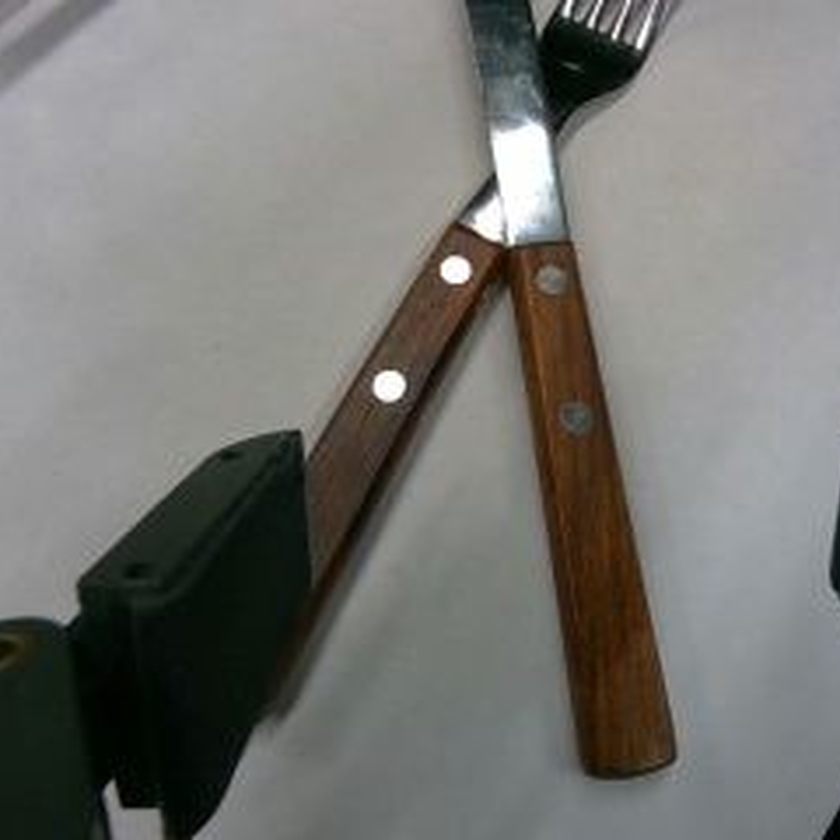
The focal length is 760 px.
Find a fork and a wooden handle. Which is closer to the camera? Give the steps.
Fork: pixel (600, 36), depth ≈ 17.5 cm
Wooden handle: pixel (614, 673), depth ≈ 12.8 cm
Comparison: 12.8 < 17.5
Closer: wooden handle
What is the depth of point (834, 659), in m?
0.141
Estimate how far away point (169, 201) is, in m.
0.157
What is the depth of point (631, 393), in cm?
15.3
